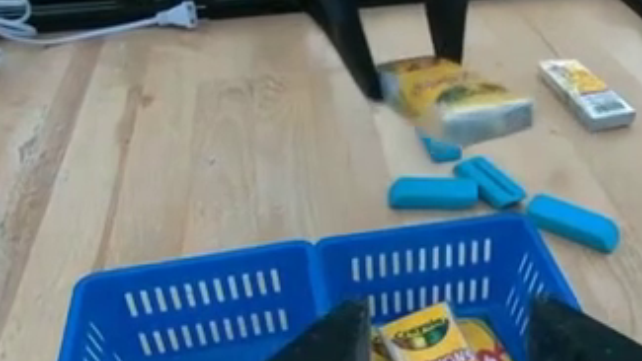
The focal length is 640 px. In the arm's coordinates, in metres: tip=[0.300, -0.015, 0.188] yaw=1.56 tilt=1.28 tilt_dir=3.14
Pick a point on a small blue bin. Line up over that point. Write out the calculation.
Small blue bin: pixel (473, 265)
Spot straight below the gripper: below the picture
Offset right in the picture ≈ 0.033 m
Offset up in the picture ≈ 0.181 m
Picture right, in the arm's axes = (cos(yaw), sin(yaw)) = (cos(1.56), sin(1.56)) = (0.011, 1.000)
Picture up, in the arm's axes = (-sin(yaw), cos(yaw)) = (-1.000, 0.011)
Move = offset right × picture right + offset up × picture up = 0.033 × (0.011, 1.000) + 0.181 × (-1.000, 0.011) = (-0.181, 0.035) m
Target = tip + move = (0.300, -0.015) + (-0.181, 0.035) = (0.119, 0.020) m
Distance to move = √((-0.181)² + 0.035²) = 0.184 m
Lined up before moving (within 0.02 m)? 0.184 ≥ 0.02, so no
